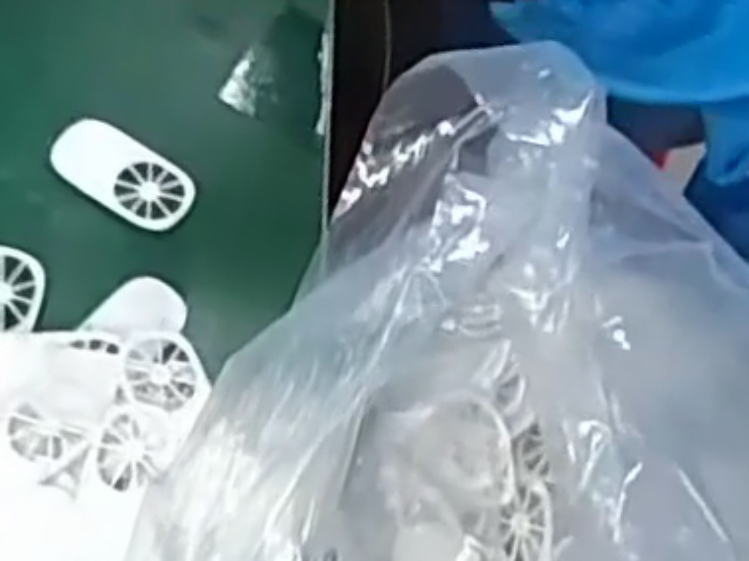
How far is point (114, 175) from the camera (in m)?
0.459
